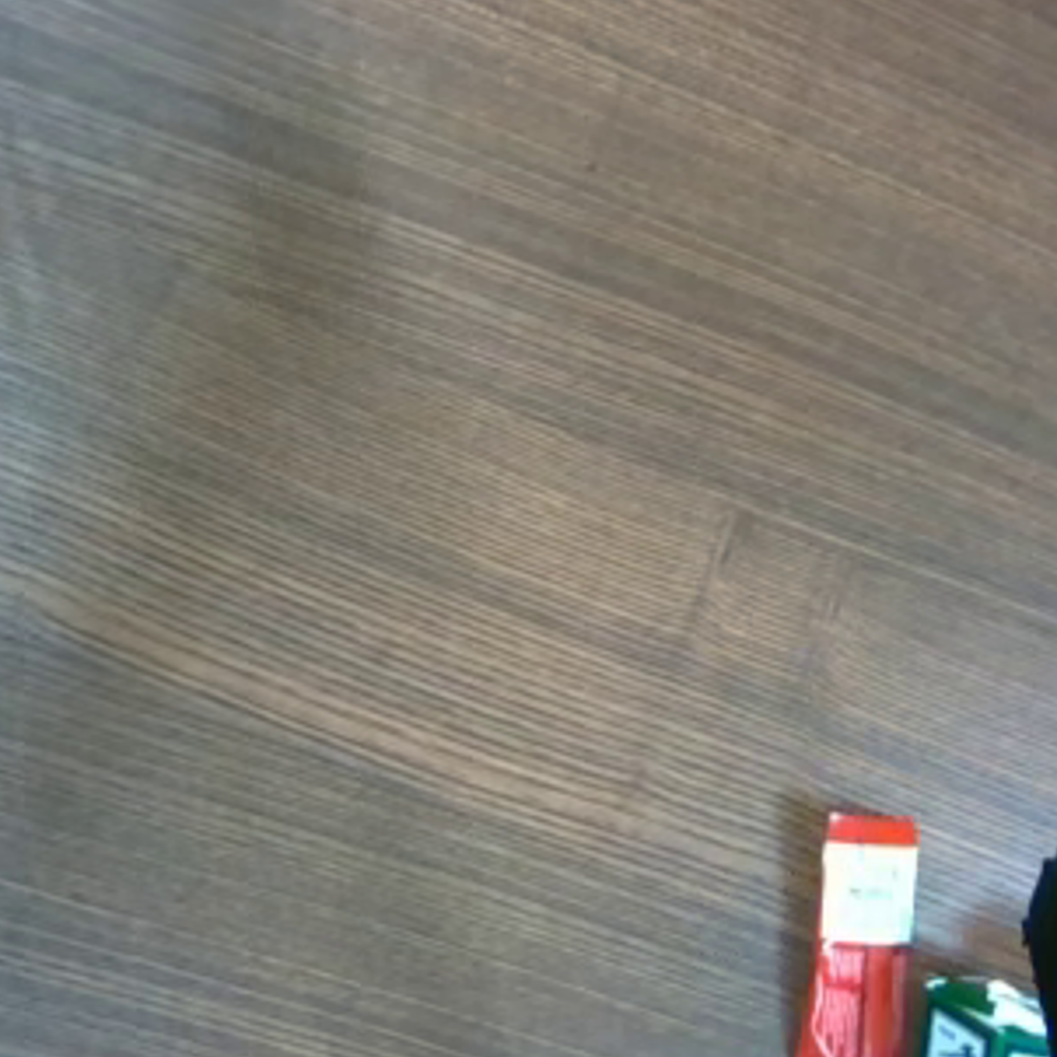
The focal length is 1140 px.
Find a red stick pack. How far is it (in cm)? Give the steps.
Position in the image: (859, 999)
Endpoints: (816, 967), (904, 973)
Size in pixels = √((904 − 816)² + (973 − 967)²) = 88 px
Real size ≈ 2.4 cm
Depth = focal length × real size / size in pixels = 1140 × 2.4 / 88 = 31.1 cm
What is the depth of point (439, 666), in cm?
29.8
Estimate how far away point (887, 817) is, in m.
0.313
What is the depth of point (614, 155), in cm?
32.5
